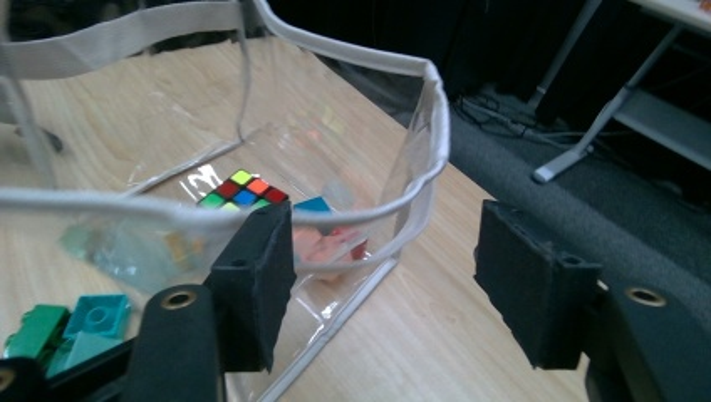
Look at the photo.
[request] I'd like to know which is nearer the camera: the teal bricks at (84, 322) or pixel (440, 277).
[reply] teal bricks at (84, 322)
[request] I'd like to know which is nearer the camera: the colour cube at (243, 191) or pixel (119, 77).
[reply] colour cube at (243, 191)
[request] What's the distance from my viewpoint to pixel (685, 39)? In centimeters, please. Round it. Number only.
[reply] 141
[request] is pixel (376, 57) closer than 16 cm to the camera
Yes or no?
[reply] no
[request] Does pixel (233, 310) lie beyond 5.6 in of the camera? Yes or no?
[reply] no
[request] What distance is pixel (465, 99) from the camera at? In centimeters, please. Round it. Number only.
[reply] 196
